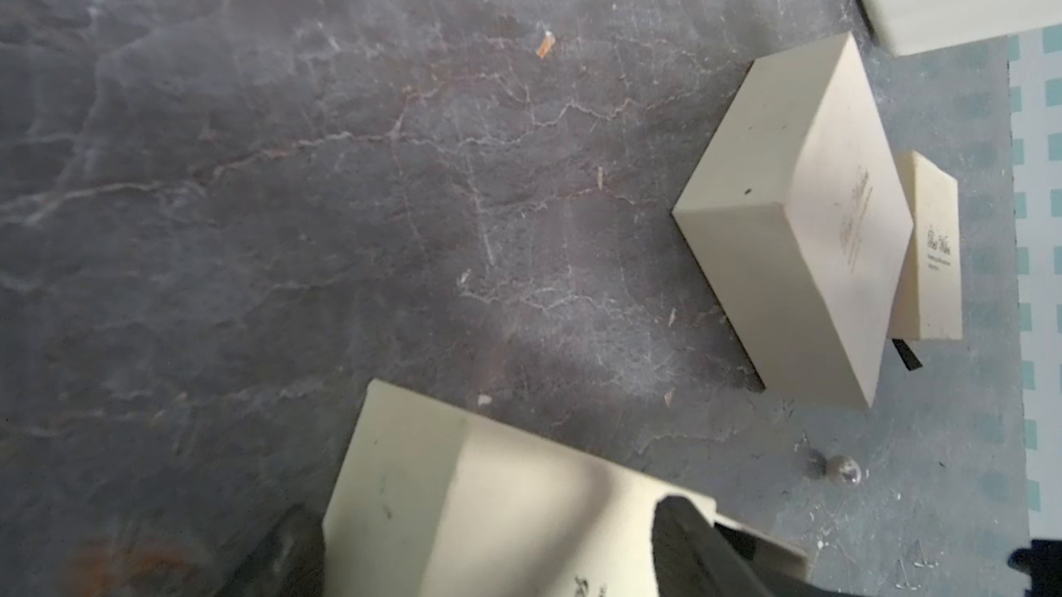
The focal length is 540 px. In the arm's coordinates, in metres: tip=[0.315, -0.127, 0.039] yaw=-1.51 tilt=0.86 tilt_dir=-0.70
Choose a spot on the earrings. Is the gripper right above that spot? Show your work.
Earrings: at (841, 471)
Going straight down, the gripper lands at: (485, 535)
Offset right in the picture ~ 0.221 m
Offset up in the picture ~ -0.036 m (measured parallel to the ground, though from here the point appears above the landing spot)
Picture right, in the arm's axes = (cos(yaw), sin(yaw)) = (cos(-1.51), sin(-1.51)) = (0.061, -0.998)
Picture up, in the arm's axes = (-sin(yaw), cos(yaw)) = (0.998, 0.061)
Move = offset right * picture right + offset up * picture up = 0.221 * (0.061, -0.998) + (-0.036) * (0.998, 0.061) = (-0.022, -0.223) m
New position = tip + move = (0.315, -0.127) + (-0.022, -0.223) = (0.293, -0.350) m
Distance to move = sqrt((-0.022)**2 + (-0.223)**2) = 0.224 m
Lined up (within 0.02 m)? 0.224 >= 0.02, so no
